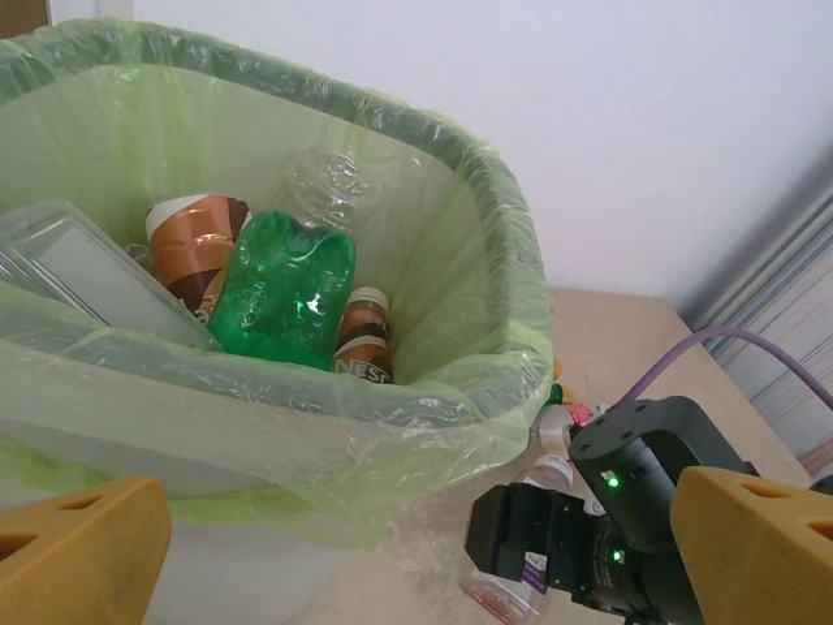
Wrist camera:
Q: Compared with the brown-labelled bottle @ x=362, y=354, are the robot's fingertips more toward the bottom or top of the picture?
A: Bottom.
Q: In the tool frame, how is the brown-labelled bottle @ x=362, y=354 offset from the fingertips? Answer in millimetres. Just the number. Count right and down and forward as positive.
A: -33, 94, 205
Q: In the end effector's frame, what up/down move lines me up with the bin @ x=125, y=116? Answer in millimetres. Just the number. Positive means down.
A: -44
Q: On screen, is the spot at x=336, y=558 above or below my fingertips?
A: Below.
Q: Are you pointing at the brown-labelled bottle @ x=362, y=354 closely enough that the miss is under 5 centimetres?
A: Nope.
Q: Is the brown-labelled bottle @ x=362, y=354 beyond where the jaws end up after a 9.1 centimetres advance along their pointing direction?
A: Yep.
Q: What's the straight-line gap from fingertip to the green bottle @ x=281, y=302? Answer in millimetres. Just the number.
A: 176
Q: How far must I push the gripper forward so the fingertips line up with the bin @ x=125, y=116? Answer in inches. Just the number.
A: 9.6
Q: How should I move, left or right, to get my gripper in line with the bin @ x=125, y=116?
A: left
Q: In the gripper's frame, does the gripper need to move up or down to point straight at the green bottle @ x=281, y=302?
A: down
